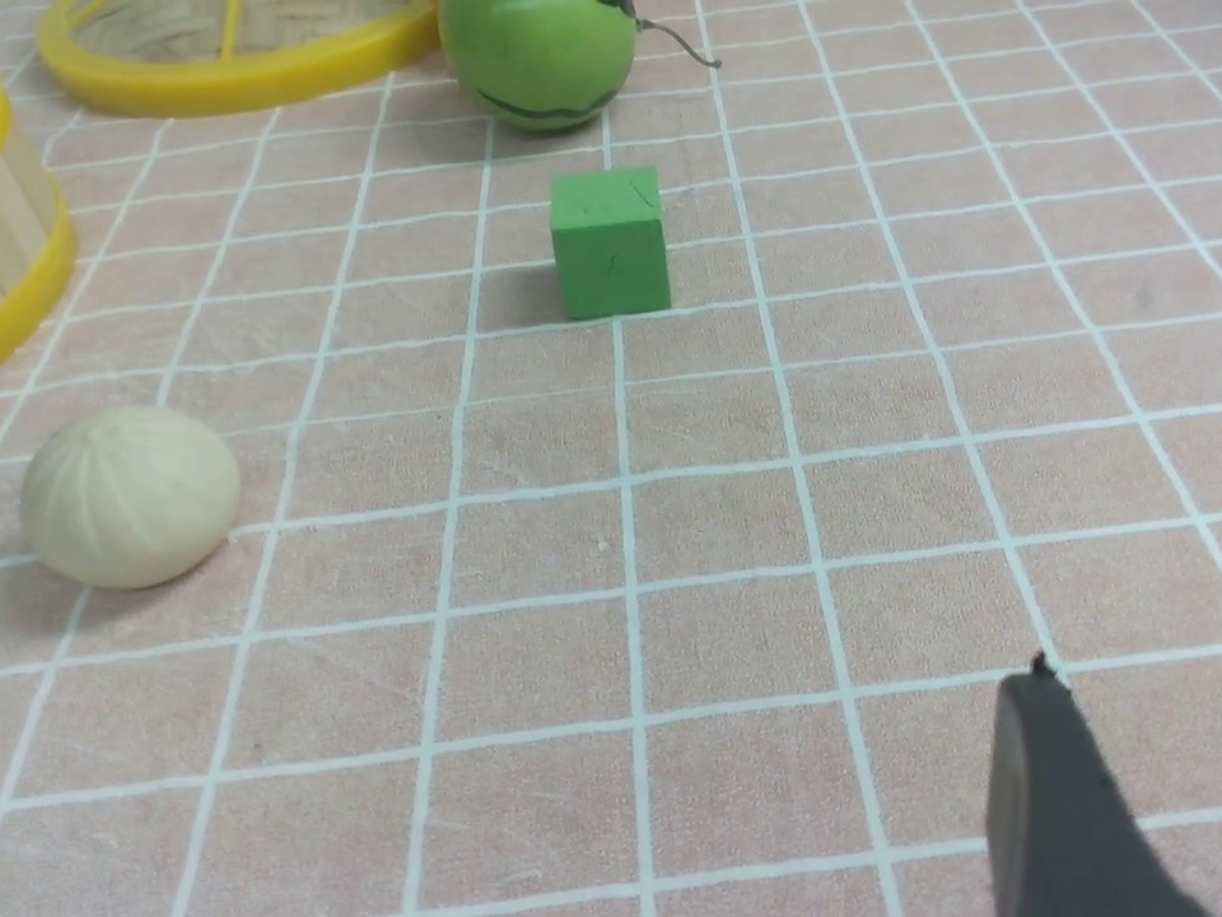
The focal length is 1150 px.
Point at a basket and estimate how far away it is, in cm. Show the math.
Position in the image: (157, 59)
Endpoints: (43, 59), (418, 59)
Apparent size = 418 − 43 = 375 px
Physical size ≈ 17.4 cm
Distance = focal length × physical size / apparent size = 1150 × 17.4 / 375 = 53.4 cm
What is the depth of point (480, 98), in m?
0.454
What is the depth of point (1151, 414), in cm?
32.4
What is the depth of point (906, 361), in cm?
35.0
